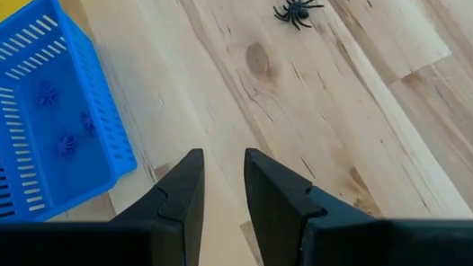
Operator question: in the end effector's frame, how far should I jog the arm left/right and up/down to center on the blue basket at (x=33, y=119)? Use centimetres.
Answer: 16.4 cm left; 4.6 cm down
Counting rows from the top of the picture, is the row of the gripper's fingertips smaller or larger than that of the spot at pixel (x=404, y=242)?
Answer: smaller
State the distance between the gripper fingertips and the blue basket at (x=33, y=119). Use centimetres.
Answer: approx. 22.8 cm
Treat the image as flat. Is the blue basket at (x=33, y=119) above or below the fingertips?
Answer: above
